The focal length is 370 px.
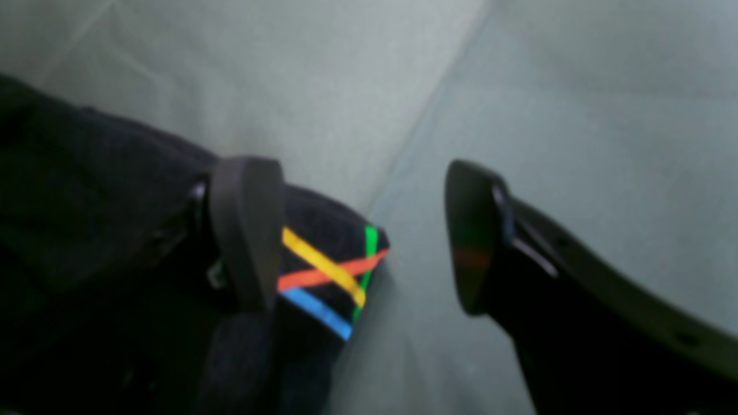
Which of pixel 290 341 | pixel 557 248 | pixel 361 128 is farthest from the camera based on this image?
pixel 361 128

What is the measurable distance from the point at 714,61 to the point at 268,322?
289 mm

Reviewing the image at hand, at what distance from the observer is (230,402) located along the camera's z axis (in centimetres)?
16.3

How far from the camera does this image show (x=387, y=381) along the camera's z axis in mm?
175

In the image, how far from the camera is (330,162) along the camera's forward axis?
0.686 feet

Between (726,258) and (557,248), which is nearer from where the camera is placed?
(557,248)

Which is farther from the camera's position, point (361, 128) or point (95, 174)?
point (361, 128)

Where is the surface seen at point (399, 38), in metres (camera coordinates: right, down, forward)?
(0.019, -0.106, 0.231)

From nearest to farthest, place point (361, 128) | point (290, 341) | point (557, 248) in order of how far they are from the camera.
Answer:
point (557, 248)
point (290, 341)
point (361, 128)

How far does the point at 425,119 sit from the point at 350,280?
10.5 centimetres

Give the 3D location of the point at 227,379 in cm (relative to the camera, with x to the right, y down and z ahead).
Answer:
(-6.5, 7.9, 16.4)

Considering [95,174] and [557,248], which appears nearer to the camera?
[557,248]

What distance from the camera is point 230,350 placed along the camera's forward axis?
0.544 feet

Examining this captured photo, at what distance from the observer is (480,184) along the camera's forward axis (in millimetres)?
86

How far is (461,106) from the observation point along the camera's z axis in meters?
0.215

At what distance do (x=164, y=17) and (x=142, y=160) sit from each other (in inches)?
5.23

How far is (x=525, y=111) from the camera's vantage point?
0.212 m

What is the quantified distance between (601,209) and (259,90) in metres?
0.205

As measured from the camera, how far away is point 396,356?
0.178 meters

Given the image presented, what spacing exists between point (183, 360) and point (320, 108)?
171 mm

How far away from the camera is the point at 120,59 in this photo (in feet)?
0.777

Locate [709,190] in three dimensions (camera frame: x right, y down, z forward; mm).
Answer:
(179, -9, 193)

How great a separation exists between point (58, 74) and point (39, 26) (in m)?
0.046
